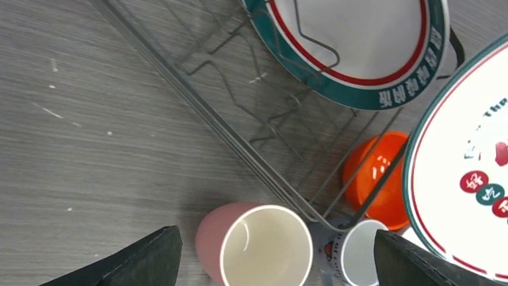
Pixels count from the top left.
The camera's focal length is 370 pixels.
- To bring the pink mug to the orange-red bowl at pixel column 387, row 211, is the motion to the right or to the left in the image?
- right
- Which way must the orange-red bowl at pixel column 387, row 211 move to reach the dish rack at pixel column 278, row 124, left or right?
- left
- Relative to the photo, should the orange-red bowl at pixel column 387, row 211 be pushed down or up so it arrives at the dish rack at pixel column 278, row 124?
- up
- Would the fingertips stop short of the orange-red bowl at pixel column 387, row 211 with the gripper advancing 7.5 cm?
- yes
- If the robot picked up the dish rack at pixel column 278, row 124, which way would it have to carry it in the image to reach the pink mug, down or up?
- down
